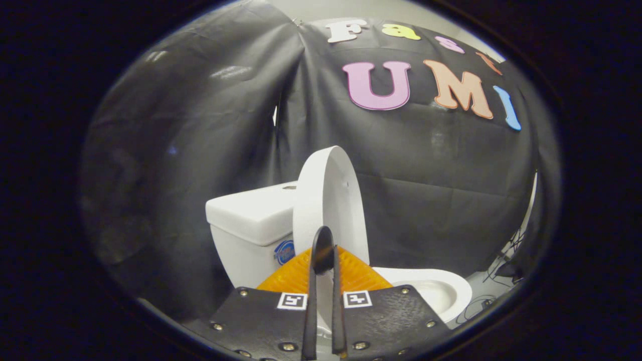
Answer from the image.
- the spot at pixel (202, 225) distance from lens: 15.1 inches.
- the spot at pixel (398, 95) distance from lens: 22.6 inches.
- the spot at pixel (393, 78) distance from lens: 21.8 inches.
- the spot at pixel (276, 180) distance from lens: 23.5 inches.
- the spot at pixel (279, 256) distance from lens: 6.5 inches.
